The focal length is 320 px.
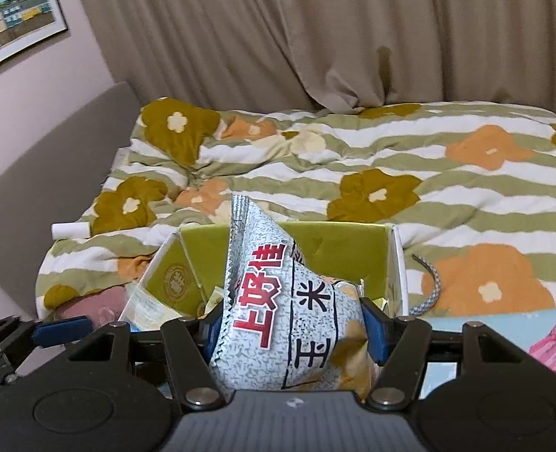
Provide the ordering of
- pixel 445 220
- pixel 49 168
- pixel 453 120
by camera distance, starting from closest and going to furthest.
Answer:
pixel 445 220, pixel 453 120, pixel 49 168

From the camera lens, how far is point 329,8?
92.7 cm

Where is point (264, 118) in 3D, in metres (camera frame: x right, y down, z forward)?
(-0.058, -0.436, 1.232)

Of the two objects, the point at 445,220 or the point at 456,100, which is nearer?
the point at 445,220

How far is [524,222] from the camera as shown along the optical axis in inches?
21.75

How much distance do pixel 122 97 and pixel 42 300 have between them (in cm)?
101.5

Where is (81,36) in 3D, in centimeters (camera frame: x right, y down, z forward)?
(-95.0, -90.3, 108.3)

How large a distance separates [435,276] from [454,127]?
22.00 inches

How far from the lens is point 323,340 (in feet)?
0.332

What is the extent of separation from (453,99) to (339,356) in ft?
4.426

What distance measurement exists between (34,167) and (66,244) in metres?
0.372

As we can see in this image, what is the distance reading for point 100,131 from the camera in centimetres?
115.7

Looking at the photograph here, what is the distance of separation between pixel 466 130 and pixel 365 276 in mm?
771

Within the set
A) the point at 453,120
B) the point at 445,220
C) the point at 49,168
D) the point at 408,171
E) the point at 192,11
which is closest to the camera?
the point at 445,220

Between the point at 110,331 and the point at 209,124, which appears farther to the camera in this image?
the point at 209,124

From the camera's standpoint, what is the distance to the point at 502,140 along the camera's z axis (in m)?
0.735

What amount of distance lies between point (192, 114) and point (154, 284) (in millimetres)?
875

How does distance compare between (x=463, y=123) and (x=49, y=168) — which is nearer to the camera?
(x=463, y=123)

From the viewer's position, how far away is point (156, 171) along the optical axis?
3.401ft

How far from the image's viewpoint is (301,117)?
1.201m

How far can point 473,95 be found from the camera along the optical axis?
3.393 feet

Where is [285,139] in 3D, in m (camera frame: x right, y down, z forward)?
(0.022, -0.281, 0.998)

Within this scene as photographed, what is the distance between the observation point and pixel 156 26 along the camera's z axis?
111.5 cm
